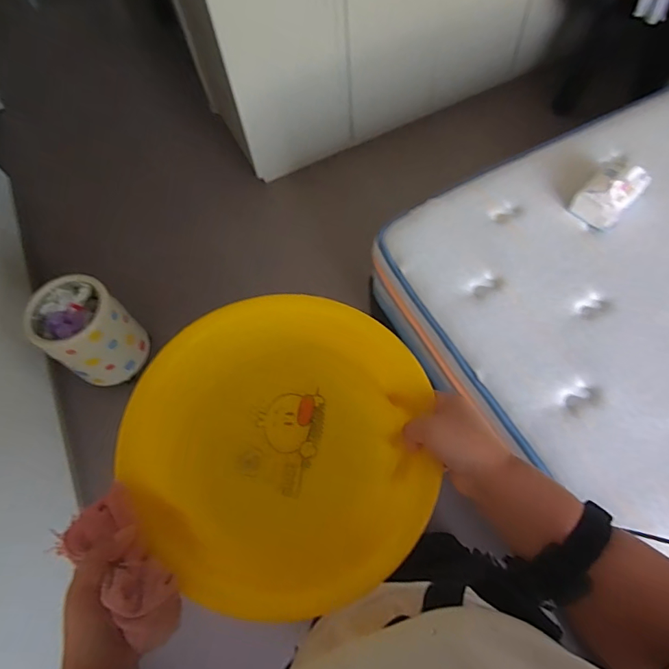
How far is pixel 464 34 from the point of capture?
70.49 inches

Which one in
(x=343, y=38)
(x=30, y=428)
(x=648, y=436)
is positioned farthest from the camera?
(x=343, y=38)

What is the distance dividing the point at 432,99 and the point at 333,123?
1.719 feet

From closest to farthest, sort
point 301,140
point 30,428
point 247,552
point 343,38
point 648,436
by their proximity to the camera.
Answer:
point 247,552 → point 648,436 → point 30,428 → point 343,38 → point 301,140

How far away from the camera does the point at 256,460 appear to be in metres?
0.483

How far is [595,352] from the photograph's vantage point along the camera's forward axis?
87.6 cm

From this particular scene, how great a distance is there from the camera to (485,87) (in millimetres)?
2081

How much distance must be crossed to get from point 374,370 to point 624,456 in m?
0.543

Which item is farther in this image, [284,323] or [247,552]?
[284,323]

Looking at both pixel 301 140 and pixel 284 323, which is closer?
pixel 284 323

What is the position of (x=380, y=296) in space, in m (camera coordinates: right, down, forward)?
(0.117, -0.098, 1.183)

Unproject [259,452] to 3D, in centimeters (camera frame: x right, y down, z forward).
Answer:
(-8.0, 12.5, 49.0)

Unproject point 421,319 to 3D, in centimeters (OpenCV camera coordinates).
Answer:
(19.1, -3.2, 101.2)

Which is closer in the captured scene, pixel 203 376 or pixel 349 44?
pixel 203 376

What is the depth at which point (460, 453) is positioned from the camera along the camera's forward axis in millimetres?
377

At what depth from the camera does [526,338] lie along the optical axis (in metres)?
0.906

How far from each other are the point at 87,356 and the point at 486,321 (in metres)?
1.055

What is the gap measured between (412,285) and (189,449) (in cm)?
66.8

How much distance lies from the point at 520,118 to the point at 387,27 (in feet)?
2.800

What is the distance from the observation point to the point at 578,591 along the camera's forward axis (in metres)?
0.329

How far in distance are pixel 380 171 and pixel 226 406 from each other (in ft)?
7.528

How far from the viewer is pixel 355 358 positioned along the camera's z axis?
19.57 inches

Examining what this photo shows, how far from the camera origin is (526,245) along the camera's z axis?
39.45 inches
